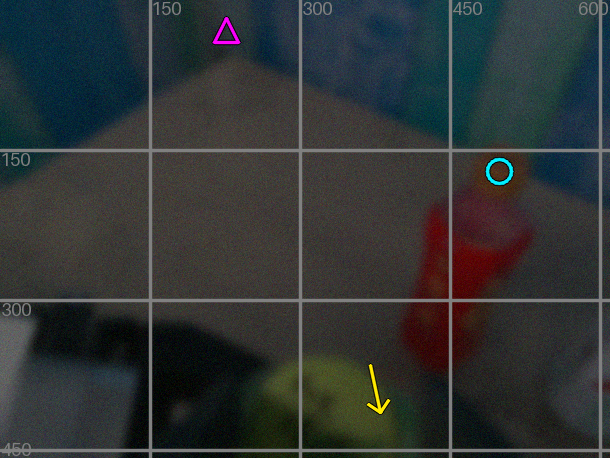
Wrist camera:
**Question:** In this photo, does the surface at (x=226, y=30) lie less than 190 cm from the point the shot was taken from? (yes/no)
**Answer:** yes

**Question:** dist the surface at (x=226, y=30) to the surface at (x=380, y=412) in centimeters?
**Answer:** 81.3 cm

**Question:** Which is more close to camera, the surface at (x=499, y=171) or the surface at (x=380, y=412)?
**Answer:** the surface at (x=380, y=412)

